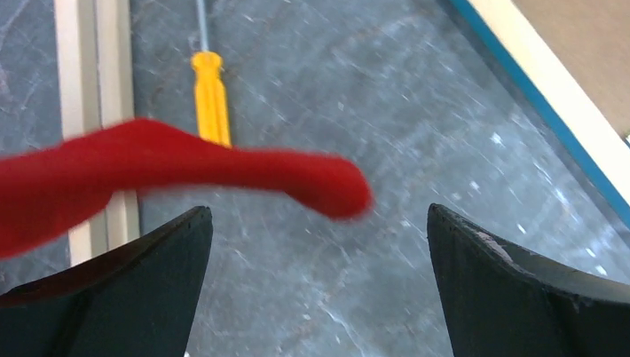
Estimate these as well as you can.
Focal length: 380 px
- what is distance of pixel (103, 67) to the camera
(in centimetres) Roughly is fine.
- Approximately 21 cm.
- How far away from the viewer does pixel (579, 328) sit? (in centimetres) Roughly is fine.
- Estimated at 6 cm.
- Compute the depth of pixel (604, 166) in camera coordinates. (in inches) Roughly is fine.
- I'd say 7 in.
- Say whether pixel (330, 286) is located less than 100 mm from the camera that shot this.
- no
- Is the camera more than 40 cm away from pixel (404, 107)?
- no
